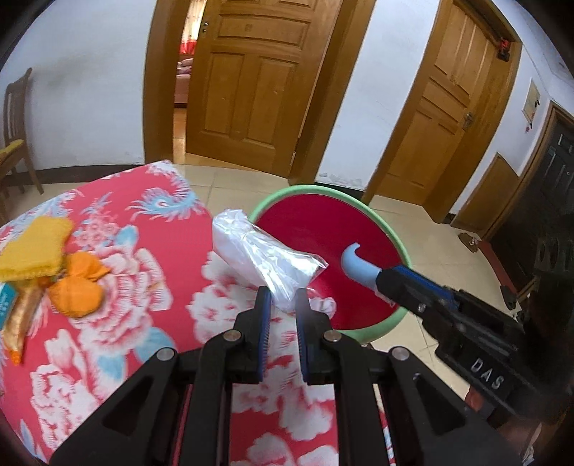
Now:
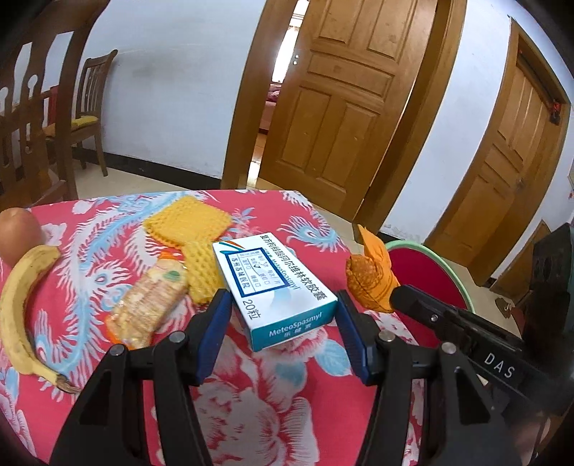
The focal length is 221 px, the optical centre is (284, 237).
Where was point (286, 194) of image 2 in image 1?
[152, 166]
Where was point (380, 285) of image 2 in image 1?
moved
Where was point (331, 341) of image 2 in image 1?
[155, 329]
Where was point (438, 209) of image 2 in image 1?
[377, 150]
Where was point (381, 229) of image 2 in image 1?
[317, 179]
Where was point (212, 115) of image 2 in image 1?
[124, 104]
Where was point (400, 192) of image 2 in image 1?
[329, 138]
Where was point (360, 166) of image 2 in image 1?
[285, 119]
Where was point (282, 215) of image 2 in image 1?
[137, 192]
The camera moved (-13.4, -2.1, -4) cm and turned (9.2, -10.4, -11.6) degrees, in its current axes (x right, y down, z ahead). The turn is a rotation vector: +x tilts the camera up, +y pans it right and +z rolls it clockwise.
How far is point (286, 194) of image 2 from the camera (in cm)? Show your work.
Match in image 1: (152, 166)
Lens distortion: too large to triangulate
Estimated depth ≈ 38.4 cm
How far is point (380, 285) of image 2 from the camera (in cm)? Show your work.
Match in image 1: it moved, so can't triangulate
Estimated depth ≈ 13.6 cm
